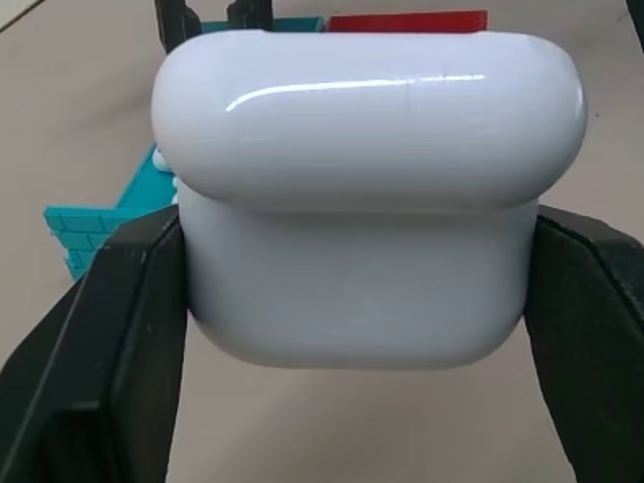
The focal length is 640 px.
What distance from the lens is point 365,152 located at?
0.226ft

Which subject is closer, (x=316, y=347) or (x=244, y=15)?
(x=316, y=347)

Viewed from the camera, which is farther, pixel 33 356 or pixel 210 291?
pixel 210 291

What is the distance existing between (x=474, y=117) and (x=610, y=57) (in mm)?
268

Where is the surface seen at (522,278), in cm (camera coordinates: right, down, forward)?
(2.7, 0.5, 8.9)

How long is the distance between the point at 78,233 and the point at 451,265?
0.470 ft

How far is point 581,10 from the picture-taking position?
0.339 m

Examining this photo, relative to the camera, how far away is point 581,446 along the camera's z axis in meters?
0.078

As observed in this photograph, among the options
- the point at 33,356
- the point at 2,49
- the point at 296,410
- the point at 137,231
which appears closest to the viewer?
the point at 33,356

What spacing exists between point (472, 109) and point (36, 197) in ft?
0.735

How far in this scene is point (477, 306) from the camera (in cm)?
8.7

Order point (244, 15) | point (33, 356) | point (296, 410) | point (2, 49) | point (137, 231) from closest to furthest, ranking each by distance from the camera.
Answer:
point (33, 356) < point (137, 231) < point (296, 410) < point (244, 15) < point (2, 49)

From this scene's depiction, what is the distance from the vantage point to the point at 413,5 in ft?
1.170

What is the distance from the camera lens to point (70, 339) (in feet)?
0.215

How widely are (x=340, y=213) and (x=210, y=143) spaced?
0.068 feet

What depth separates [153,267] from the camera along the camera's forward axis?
79 millimetres

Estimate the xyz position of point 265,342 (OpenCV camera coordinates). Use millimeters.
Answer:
(-8, 14, 90)

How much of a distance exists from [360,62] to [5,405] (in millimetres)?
50

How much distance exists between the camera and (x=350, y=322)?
0.089 meters

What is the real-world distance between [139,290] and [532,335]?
0.054 meters

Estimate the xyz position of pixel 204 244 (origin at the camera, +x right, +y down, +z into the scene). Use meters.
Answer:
(-0.016, 0.000, 0.086)

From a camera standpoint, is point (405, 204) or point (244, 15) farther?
point (244, 15)

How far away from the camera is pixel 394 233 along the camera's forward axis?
0.272ft
